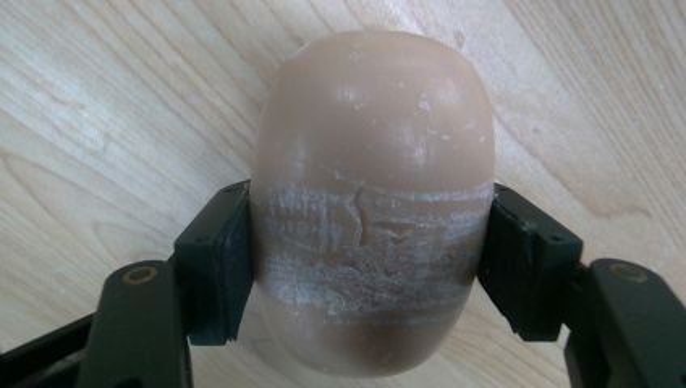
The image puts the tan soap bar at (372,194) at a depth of 2.7 inches.
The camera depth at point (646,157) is 4.3 inches.
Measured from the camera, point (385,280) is 2.9 inches away.
